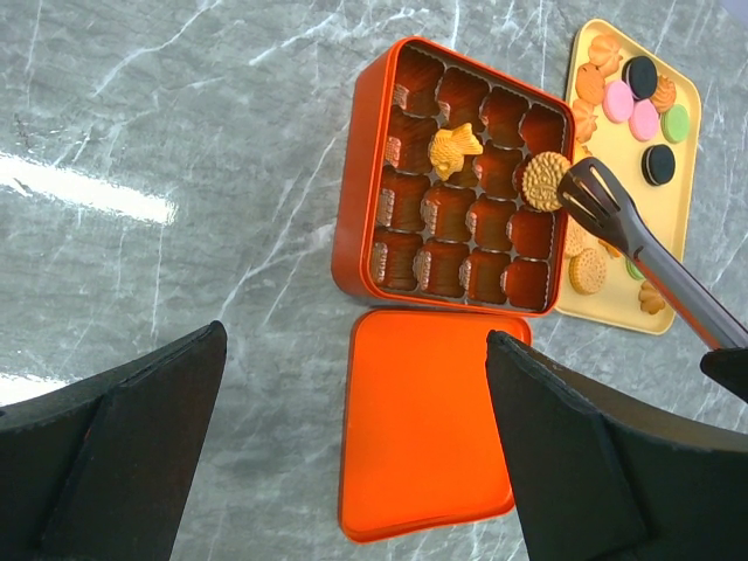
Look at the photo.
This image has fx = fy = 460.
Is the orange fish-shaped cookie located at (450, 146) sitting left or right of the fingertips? right
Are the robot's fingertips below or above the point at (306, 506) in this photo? above
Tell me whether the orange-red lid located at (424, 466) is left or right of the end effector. right
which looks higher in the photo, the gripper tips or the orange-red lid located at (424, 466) the gripper tips
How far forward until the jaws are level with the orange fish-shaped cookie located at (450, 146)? 22.0 centimetres
